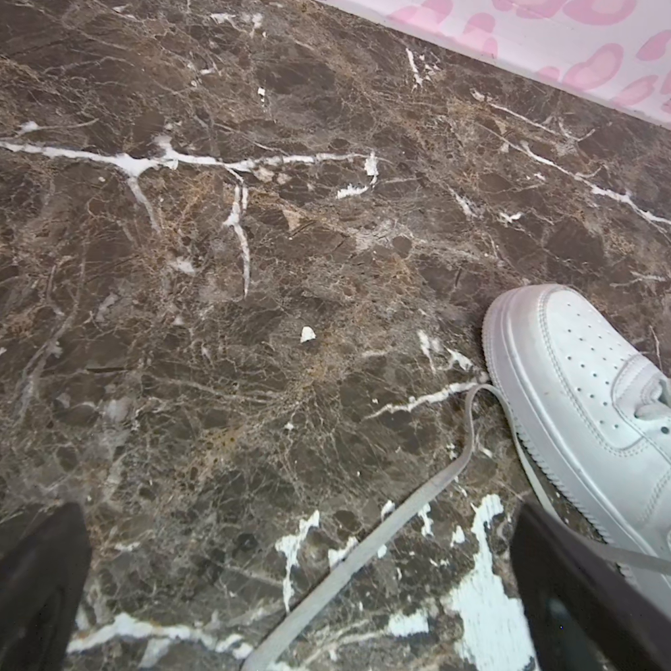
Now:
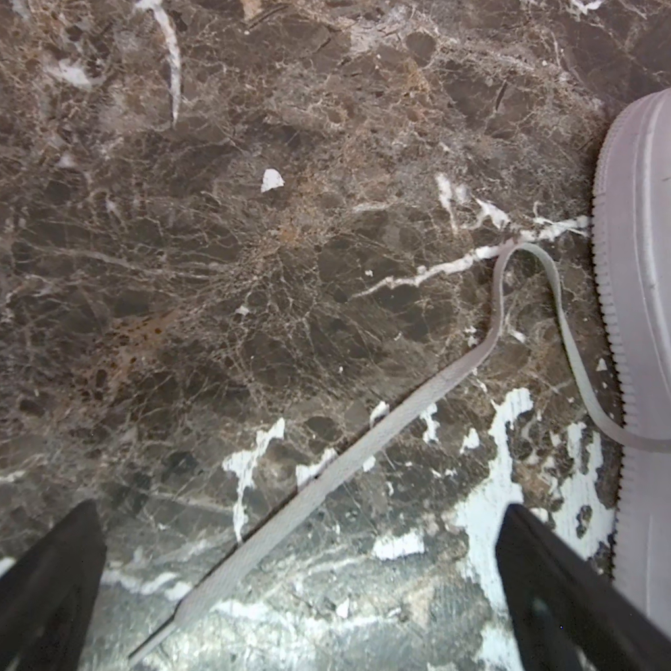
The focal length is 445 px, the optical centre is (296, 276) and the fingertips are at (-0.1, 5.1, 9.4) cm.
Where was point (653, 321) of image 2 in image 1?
[571, 464]
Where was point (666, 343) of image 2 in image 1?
[592, 485]
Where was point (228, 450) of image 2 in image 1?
[279, 533]
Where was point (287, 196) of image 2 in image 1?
[317, 345]
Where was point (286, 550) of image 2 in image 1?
[322, 622]
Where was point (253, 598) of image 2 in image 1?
[298, 662]
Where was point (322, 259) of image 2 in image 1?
[342, 390]
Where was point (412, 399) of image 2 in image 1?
[411, 500]
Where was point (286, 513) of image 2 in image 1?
[322, 589]
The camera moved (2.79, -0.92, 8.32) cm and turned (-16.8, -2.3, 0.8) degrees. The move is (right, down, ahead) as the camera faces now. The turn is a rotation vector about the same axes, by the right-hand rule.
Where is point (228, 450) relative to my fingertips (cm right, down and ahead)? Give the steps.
In image 1: (279, 533)
Lens distortion: small
Corrected for the turn = (279, 533) rotated by (16.8, 2.3, -0.8) degrees = (300, 380)
Parallax in x = 300 - 228 = 72 px
Pixels from centre = 300 - 296 = 4 px
Depth = (focal length * move right - pixels from centre * move ahead) / parallax = (445 * 2.79 - 4 * 8.32) / 72 = (1241.55 - 33.28) / 72 = 1208.27 / 72 = 16.8 cm
Right of the camera ≈ -2.5 cm
Down from the camera ≈ 6.1 cm
Offset = (right, down, depth) - fingertips = (-2.5, 6.1, 16.8) - (-0.1, 5.1, 9.4) = (-2.4, 1.0, 7.4) cm
Would closing now pinch that exact spot? no
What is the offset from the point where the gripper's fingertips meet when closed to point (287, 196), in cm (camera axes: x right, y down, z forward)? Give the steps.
In image 1: (317, 345)
Lens distortion: small
Corrected for the turn = (317, 345) rotated by (16.8, 2.3, -0.8) degrees = (335, 213)
Parallax in x = 335 - 287 = 48 px
Pixels from centre = 335 - 296 = 39 px
Depth = (focal length * move right - pixels from centre * move ahead) / parallax = (445 * 2.79 - 39 * 8.32) / 48 = (1241.55 - 324.48) / 48 = 917.07 / 48 = 19.1 cm
Right of the camera ≈ -0.4 cm
Down from the camera ≈ -3.2 cm
Offset = (right, down, depth) - fingertips = (-0.4, -3.2, 19.1) - (-0.1, 5.1, 9.4) = (-0.3, -8.3, 9.7) cm
Would closing now pinch that exact spot? no
